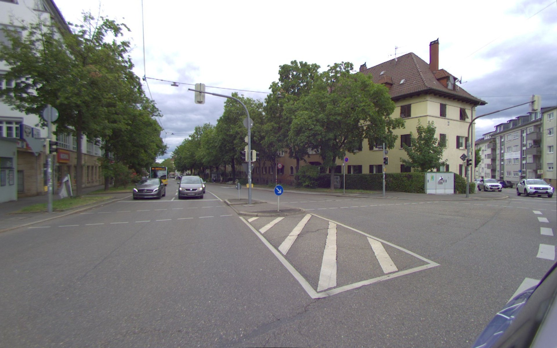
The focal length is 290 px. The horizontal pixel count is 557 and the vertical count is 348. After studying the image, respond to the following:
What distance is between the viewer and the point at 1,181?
53.4ft

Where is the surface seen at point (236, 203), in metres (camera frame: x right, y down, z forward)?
(-2.10, 1.73, 15.75)

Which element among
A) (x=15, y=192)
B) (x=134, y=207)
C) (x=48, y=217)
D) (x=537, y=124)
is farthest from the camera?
(x=537, y=124)

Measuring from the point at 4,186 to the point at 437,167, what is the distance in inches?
1304

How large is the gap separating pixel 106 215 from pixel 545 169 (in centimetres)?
6767

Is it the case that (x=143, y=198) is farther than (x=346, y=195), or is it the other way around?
(x=346, y=195)

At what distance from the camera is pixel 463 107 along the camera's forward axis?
99.3 ft

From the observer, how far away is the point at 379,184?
27.7 metres

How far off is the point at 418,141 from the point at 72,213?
25151 millimetres

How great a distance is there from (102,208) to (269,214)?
335 inches

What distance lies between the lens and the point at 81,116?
16.3 m

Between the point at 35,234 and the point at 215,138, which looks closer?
the point at 35,234

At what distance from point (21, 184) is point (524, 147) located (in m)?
82.2

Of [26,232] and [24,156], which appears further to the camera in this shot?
[24,156]

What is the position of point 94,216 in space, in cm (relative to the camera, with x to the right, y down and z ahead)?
(-688, 169, 1097)

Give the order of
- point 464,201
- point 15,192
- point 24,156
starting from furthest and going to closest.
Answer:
point 24,156 > point 15,192 > point 464,201

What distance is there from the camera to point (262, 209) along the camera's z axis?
11.9 metres

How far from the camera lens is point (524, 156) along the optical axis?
60769mm

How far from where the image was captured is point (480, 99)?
30.5 meters

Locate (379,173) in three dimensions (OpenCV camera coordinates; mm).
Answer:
(9981, 287, 27566)

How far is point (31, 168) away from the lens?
73.9ft

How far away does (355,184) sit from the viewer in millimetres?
30986

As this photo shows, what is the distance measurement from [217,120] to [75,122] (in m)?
36.1
